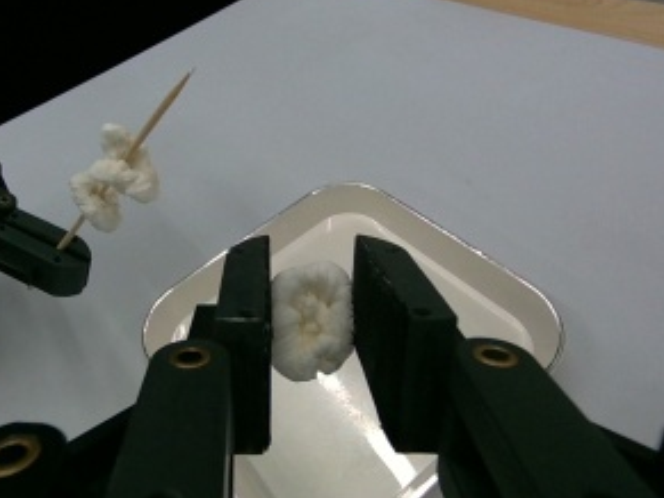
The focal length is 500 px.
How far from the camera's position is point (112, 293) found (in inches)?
11.08

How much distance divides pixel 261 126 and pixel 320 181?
0.086m

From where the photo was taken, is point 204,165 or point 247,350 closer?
point 247,350

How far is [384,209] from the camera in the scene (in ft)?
0.901

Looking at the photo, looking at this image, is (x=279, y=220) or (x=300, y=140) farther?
(x=300, y=140)

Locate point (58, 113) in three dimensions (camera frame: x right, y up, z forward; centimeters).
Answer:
(-26.1, 13.0, 44.2)

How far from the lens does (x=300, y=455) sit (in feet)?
0.668

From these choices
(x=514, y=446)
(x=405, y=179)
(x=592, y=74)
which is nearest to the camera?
(x=514, y=446)

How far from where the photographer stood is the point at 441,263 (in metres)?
0.256

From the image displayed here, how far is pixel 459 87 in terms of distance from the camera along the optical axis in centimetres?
36.1

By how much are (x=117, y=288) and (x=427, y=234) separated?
18.0cm

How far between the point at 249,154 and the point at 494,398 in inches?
12.21

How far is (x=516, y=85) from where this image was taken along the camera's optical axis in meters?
0.350

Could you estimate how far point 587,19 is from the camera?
42.5 centimetres

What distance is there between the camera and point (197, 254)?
292 mm

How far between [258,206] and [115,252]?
97mm

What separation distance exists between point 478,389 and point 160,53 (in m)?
0.517

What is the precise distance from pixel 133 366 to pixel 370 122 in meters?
0.224

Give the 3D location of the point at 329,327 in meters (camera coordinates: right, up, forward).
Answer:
(-0.001, -0.014, 0.088)

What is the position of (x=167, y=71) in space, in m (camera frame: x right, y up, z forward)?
(-0.158, 0.171, 0.461)

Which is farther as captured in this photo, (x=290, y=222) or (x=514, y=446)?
(x=290, y=222)

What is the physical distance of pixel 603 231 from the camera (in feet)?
0.850

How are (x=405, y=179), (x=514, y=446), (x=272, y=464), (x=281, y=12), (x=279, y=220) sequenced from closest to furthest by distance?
(x=514, y=446)
(x=272, y=464)
(x=279, y=220)
(x=405, y=179)
(x=281, y=12)
